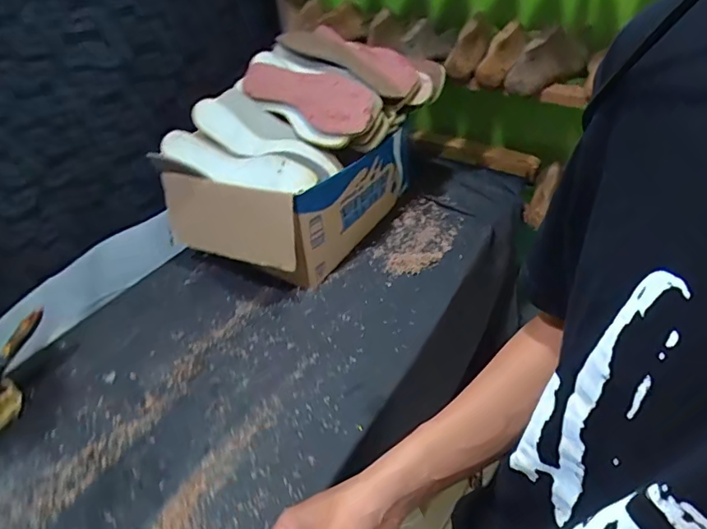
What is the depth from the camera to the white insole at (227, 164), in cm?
73.9
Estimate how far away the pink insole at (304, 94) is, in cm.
77.3
